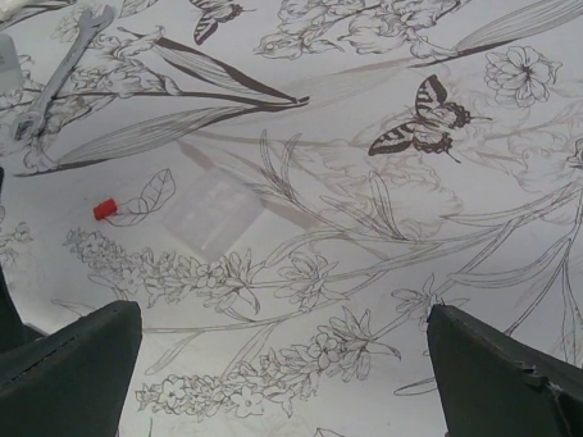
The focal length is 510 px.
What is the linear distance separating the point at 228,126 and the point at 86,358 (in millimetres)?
341

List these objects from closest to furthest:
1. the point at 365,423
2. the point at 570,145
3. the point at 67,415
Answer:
the point at 67,415
the point at 365,423
the point at 570,145

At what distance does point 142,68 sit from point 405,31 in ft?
0.82

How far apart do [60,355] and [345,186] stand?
0.29m

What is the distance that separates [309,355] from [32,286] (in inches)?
8.98

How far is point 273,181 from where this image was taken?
388 millimetres

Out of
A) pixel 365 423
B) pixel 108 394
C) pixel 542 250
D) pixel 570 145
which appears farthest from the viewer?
pixel 570 145

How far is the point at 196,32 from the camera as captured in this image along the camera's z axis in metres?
0.51

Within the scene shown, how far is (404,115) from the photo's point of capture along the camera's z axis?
0.40 m

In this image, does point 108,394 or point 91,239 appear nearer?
point 108,394

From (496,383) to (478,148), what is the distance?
293 millimetres

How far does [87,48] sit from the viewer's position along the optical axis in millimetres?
539

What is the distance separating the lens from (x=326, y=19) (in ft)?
1.56

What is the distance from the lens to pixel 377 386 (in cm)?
29.0

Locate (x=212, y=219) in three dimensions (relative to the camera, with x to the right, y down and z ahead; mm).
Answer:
(-60, 1, 381)

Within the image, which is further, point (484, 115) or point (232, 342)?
point (484, 115)

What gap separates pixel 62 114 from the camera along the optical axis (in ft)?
1.60

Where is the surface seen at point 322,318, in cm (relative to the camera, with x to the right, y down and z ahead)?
(2.0, 6.4, 32.0)

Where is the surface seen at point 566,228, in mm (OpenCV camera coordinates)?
(175, 7, 317)

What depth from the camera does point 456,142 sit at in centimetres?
37.0

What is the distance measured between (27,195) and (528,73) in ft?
1.39

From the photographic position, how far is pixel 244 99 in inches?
17.47

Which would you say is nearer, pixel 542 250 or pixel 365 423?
pixel 365 423
